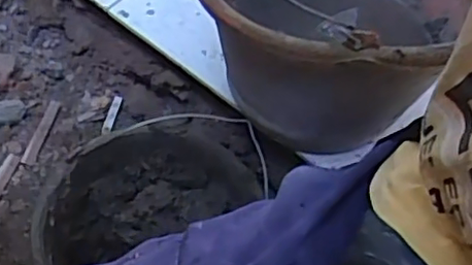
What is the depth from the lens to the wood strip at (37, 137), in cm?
86.5
